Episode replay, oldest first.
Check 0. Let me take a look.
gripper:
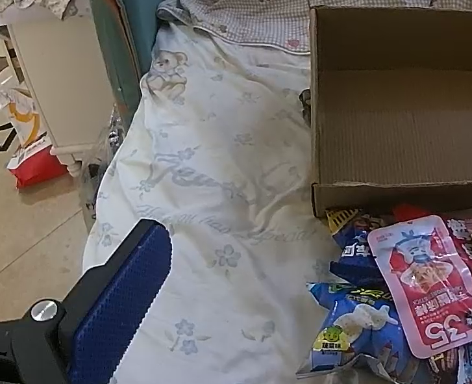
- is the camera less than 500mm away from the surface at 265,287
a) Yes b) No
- a) Yes
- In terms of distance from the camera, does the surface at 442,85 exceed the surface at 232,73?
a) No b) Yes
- a) No
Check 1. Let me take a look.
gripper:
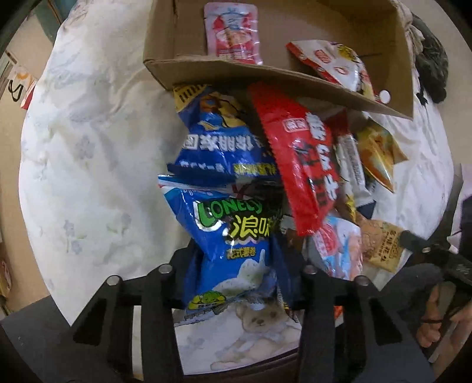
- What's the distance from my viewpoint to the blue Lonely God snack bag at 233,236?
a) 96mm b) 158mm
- a) 96mm
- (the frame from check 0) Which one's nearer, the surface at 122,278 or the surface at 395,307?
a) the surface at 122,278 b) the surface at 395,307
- a) the surface at 122,278
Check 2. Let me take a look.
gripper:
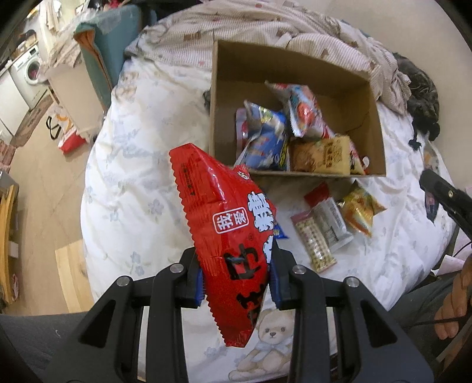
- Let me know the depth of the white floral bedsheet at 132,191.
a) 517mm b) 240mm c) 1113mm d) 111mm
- b) 240mm
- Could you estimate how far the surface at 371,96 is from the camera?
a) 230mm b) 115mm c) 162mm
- a) 230mm
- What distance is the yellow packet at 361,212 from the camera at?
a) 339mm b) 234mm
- b) 234mm
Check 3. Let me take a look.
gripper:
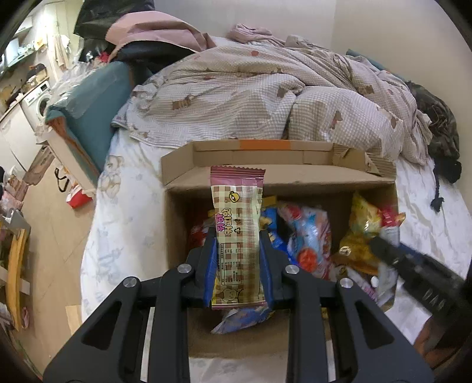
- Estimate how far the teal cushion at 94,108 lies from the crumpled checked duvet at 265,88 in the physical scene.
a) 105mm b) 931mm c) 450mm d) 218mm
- c) 450mm
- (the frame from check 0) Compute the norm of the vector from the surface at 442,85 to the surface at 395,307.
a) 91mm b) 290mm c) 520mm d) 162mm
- b) 290mm
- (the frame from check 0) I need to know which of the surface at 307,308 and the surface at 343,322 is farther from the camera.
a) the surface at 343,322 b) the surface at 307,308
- b) the surface at 307,308
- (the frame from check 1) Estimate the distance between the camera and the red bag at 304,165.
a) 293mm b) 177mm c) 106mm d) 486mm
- c) 106mm
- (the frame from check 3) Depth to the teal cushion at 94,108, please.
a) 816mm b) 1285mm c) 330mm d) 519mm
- c) 330mm
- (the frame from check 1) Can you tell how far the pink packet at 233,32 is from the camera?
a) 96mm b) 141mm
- b) 141mm
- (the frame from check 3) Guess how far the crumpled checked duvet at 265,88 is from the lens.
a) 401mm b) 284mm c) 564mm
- a) 401mm
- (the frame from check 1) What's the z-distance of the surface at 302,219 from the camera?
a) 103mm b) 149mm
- a) 103mm
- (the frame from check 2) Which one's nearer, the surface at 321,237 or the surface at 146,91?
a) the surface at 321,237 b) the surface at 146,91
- a) the surface at 321,237
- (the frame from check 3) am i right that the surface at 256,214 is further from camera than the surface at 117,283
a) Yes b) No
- b) No
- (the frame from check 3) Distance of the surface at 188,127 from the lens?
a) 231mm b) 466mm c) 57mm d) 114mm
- b) 466mm
